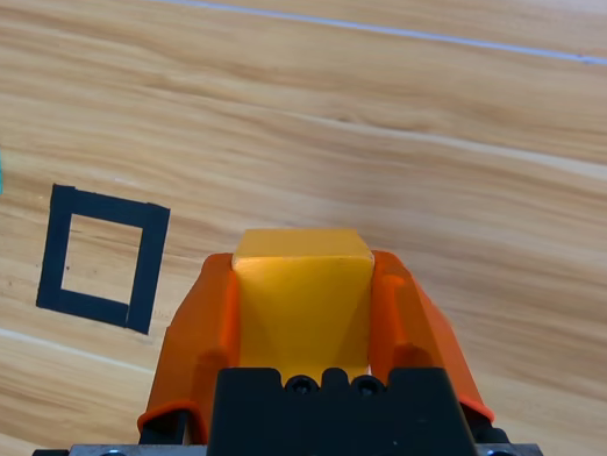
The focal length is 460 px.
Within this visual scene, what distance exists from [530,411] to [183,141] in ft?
1.051

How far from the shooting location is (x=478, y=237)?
32.3cm

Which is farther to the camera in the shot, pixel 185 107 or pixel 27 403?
pixel 27 403

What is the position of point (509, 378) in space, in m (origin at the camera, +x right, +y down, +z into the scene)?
(0.146, 0.107, 0.324)

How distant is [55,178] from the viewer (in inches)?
14.15

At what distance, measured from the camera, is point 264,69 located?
33.6 cm

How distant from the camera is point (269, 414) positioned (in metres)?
0.074

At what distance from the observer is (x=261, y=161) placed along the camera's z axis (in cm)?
33.9

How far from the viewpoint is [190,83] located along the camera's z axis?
0.343 meters

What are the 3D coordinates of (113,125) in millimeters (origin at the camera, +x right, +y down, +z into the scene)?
(-149, -80, 352)

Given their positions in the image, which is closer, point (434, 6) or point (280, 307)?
point (280, 307)

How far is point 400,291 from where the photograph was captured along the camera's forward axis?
12.1 cm

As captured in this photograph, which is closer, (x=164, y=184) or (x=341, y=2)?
(x=341, y=2)

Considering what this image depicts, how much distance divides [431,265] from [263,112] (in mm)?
165

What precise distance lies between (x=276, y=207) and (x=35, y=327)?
0.228 meters

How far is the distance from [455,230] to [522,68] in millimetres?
117

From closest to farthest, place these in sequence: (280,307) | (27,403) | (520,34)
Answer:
(280,307) < (520,34) < (27,403)

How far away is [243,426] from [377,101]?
0.949 ft

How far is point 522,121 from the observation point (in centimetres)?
31.6

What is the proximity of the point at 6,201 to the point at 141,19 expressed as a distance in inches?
7.30

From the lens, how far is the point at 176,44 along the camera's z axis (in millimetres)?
343

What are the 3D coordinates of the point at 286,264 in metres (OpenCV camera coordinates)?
(-0.005, 0.011, 0.132)

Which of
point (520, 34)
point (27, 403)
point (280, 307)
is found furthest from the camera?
point (27, 403)
